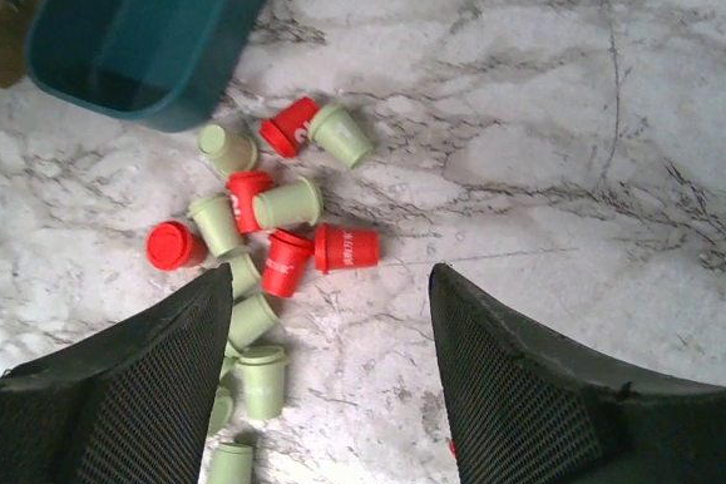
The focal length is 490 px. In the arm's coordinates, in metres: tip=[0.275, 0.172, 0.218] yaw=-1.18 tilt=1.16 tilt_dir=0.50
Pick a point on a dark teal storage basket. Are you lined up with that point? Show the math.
Dark teal storage basket: pixel (138, 36)
Going straight down, the gripper lands at: (406, 322)
Gap right in the image ≈ -0.229 m
Gap up in the image ≈ 0.258 m
Image right, in the arm's axes = (cos(yaw), sin(yaw)) = (cos(-1.18), sin(-1.18)) = (0.381, -0.925)
Image up, in the arm's axes = (-sin(yaw), cos(yaw)) = (0.925, 0.381)
Move = gap right × image right + gap up × image up = -0.229 × (0.381, -0.925) + 0.258 × (0.925, 0.381) = (0.151, 0.310) m
Target = tip + move = (0.275, 0.172) + (0.151, 0.310) = (0.426, 0.482) m
Distance to move = √(0.151² + 0.310²) = 0.345 m
Lined up (within 0.02 m)? 0.345 ≥ 0.02, so no
